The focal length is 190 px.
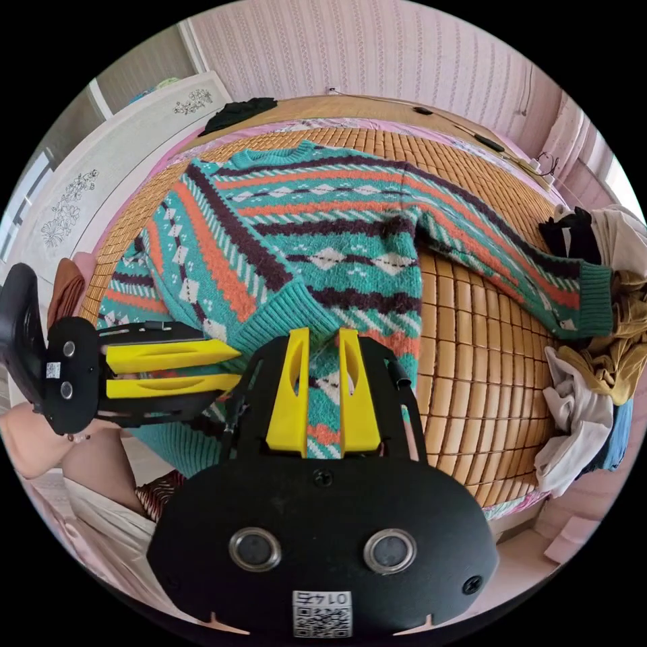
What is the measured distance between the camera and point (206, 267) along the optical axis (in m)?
0.213

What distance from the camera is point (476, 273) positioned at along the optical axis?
0.667ft

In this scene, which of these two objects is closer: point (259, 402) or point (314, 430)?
point (259, 402)

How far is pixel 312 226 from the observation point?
234 mm

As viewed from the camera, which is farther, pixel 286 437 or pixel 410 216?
pixel 410 216

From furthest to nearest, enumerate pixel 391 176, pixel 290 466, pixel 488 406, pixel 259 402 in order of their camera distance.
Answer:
pixel 391 176, pixel 488 406, pixel 259 402, pixel 290 466

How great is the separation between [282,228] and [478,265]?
269 mm

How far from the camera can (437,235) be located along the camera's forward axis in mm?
194

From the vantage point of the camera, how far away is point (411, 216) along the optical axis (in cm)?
19.3

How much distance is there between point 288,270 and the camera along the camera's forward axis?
0.201 m

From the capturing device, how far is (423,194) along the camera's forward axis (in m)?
0.232

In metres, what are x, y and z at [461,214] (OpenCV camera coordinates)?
(0.216, -0.182, 0.219)

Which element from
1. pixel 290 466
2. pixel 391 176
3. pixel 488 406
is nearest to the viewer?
pixel 290 466

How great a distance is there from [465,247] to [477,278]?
0.155 feet

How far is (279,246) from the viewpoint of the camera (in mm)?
231

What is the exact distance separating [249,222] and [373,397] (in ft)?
0.969

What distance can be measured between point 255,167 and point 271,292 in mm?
337

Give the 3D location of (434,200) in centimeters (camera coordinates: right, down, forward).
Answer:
(17.2, -20.3, 22.6)

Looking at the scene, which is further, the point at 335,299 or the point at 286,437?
the point at 335,299

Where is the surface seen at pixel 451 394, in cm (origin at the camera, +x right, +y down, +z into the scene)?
(13.6, 6.9, 16.9)

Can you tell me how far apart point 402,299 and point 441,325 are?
0.202ft

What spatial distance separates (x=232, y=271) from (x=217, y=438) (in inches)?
7.48

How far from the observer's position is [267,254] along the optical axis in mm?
209
